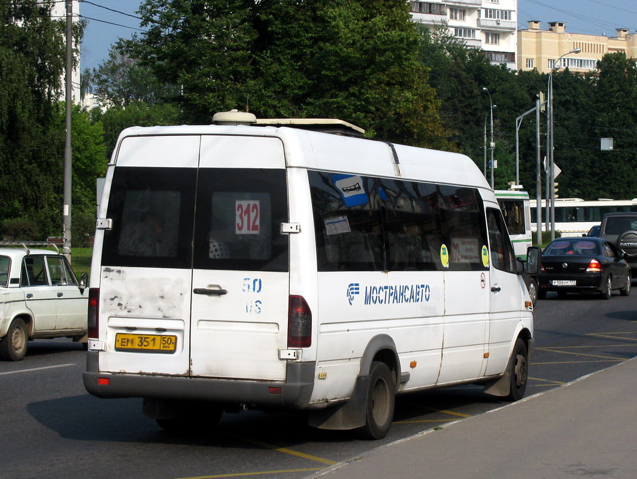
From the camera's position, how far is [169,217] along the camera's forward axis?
725 centimetres

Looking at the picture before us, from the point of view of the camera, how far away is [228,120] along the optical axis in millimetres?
7801

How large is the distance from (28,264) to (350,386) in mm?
8770

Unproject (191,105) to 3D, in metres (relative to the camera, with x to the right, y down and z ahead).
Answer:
(-4.82, -5.06, 35.75)

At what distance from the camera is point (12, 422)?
28.6 feet

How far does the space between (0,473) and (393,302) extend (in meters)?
3.30

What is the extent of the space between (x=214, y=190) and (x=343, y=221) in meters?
1.04

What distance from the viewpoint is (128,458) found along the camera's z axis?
718 centimetres

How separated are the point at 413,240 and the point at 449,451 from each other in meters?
2.16

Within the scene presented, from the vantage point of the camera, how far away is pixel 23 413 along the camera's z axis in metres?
9.20

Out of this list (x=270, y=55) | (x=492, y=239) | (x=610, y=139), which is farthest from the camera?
(x=610, y=139)

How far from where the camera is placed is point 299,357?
6742 millimetres

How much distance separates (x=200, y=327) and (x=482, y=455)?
224 centimetres

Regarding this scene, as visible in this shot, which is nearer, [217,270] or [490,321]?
[217,270]

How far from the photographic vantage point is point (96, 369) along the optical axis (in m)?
7.24

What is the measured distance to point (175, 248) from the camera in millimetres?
7172

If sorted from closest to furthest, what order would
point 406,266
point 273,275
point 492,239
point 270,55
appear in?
1. point 273,275
2. point 406,266
3. point 492,239
4. point 270,55

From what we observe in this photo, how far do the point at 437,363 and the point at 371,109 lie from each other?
27.6 metres

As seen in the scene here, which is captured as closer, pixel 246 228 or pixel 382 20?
pixel 246 228

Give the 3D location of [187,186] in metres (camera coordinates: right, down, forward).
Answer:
(-1.01, -0.41, 7.25)

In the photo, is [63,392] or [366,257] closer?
[366,257]

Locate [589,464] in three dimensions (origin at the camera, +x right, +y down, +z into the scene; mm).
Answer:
(1776, 1474, 6191)

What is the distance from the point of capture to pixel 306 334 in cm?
676
